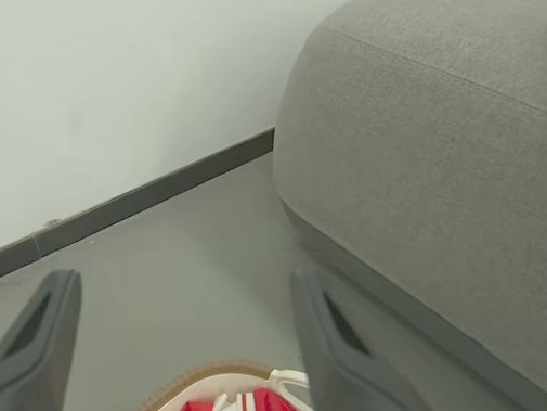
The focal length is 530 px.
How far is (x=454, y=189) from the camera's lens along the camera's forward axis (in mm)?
514

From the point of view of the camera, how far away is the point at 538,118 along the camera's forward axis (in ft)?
1.51

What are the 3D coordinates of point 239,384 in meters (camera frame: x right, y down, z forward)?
(-0.030, 0.164, 0.468)

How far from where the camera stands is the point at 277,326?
2.367 ft

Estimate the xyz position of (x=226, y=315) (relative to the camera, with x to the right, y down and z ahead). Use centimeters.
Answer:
(-6.5, 15.6, 73.5)

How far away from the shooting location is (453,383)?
0.66m

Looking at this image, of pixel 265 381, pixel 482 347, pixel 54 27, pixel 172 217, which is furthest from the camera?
pixel 172 217

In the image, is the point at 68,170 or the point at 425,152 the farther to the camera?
the point at 68,170

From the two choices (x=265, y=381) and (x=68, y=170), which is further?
(x=68, y=170)

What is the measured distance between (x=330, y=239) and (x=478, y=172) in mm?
233

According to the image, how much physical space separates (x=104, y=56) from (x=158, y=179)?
0.783 ft

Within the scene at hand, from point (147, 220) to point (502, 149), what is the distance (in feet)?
1.90

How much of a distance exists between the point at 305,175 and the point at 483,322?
0.864 feet

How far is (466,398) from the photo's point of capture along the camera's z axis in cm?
64.9

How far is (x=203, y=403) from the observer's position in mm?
462

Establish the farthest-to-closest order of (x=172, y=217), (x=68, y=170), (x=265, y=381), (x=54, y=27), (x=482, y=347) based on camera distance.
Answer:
(x=172, y=217) → (x=68, y=170) → (x=54, y=27) → (x=482, y=347) → (x=265, y=381)

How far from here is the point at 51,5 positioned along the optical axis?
63.6 cm

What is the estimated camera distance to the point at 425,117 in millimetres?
524

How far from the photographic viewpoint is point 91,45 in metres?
0.70

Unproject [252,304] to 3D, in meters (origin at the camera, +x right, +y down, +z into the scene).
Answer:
(-0.029, 0.144, 0.754)

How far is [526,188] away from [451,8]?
0.21 m

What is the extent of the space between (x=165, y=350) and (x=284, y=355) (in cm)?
15.9

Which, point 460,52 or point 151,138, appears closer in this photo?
point 460,52
